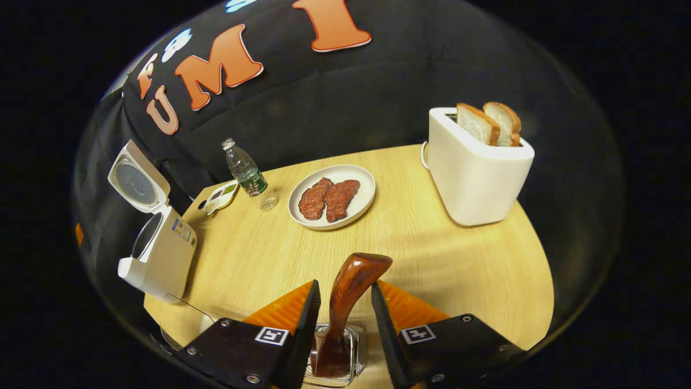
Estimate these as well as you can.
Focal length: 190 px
How far does the camera sit from the spot at (280, 212)?
Around 434 millimetres
how far between the spot at (396, 129) and the spot at (280, 212)
Around 424 millimetres
Determine whether the spot at (469, 108) or the spot at (385, 127) is closer to the camera.
The spot at (469, 108)
How far does the spot at (396, 129) lie from the point of view of this shot?
Around 514 millimetres
